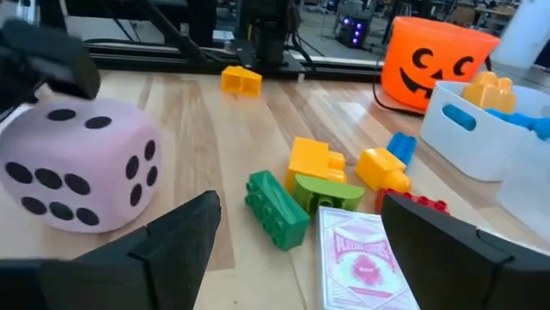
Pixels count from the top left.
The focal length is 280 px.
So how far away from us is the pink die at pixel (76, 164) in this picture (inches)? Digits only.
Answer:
6.8
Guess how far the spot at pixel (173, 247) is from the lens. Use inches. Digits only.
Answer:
2.8
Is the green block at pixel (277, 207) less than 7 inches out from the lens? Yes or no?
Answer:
no
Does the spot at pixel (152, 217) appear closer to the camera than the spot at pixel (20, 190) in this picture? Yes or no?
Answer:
no
